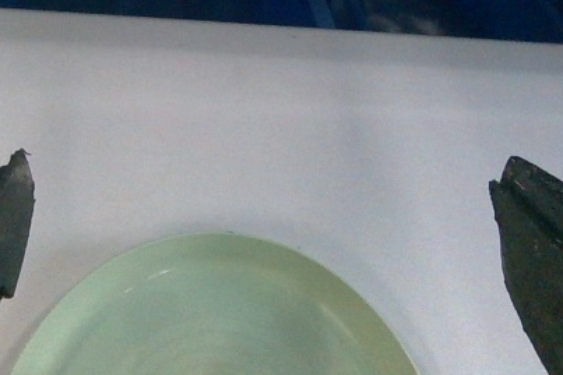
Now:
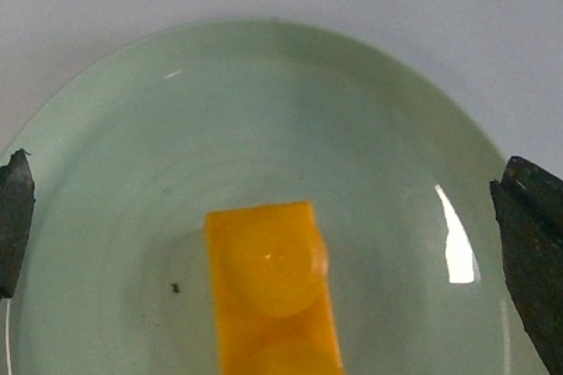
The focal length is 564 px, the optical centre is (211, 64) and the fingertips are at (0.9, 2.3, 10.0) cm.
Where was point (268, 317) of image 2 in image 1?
out of view
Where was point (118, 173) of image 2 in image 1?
[110, 361]
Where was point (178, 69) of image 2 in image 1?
[156, 272]
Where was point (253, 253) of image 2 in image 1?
out of view
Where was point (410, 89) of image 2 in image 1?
[335, 292]
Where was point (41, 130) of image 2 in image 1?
[52, 324]
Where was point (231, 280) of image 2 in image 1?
out of view
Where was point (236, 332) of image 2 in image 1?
out of view
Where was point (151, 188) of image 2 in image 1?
[136, 374]
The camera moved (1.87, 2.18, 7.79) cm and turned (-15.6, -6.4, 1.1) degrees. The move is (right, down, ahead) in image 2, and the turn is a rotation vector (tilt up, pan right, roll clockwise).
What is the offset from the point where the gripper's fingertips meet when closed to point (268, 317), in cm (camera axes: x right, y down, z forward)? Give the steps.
In image 1: out of view, so can't triangulate
Depth by eye: about 13.4 cm
Right of the camera = (x - centre x) * depth / focal length = (268 - 211) * 13.4 / 564 = 1.4 cm
Down from the camera = (y - centre y) * depth / focal length = (317 - 64) * 13.4 / 564 = 6.0 cm
From the fingertips = (right, down, depth) - fingertips = (1.4, 6.0, 13.4) - (0.9, 2.3, 10.0) = (0.5, 3.7, 3.4) cm
If I closed now, would that point be between the fingertips? no
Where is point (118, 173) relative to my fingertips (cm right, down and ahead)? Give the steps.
In image 1: (110, 361)
Lens distortion: small
With the camera's turn undone = (110, 361) rotated by (15.6, 6.4, -1.1) degrees = (184, 184)
Parallax in x = 184 - 118 = 66 px
Pixels from centre = 184 - 211 = -27 px
Depth = (focal length * move right - pixels from centre * move ahead) / parallax = (564 * 1.87 - (-27) * 7.79) / 66 = (1054.68 - (-210.33)) / 66 = 1265.01 / 66 = 19.2 cm
Right of the camera = (x - centre x) * depth / focal length = (118 - 211) * 19.2 / 564 = -3.2 cm
Down from the camera = (y - centre y) * depth / focal length = (173 - 64) * 19.2 / 564 = 3.7 cm
From the fingertips = (right, down, depth) - fingertips = (-3.2, 3.7, 19.2) - (0.9, 2.3, 10.0) = (-4.1, 1.4, 9.2) cm
If I closed now, would that point be between the fingertips? no
